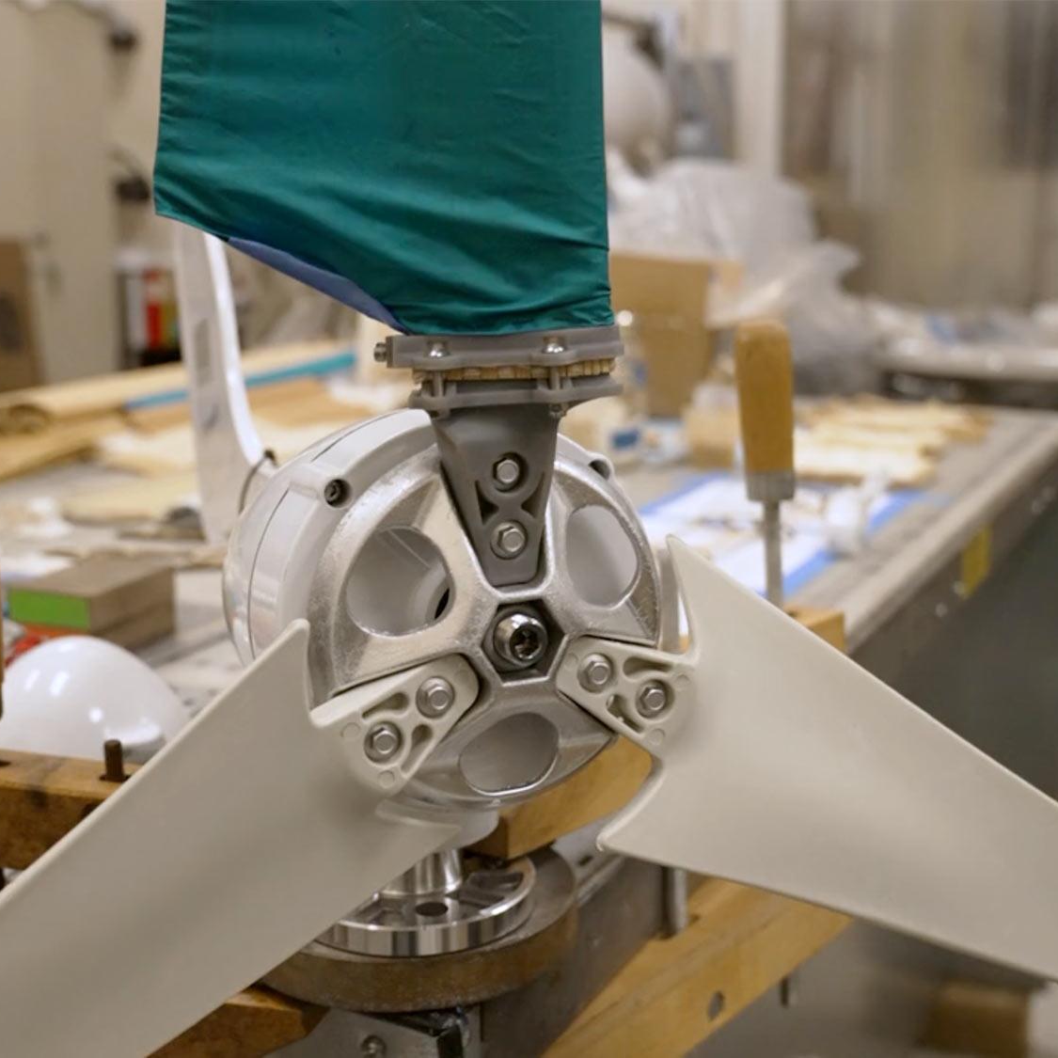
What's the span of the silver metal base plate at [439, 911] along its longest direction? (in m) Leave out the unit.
0.115

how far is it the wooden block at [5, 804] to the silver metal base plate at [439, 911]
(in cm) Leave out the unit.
24.6

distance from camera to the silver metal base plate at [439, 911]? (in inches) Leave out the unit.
41.0

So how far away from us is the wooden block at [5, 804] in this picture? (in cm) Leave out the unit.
108.2

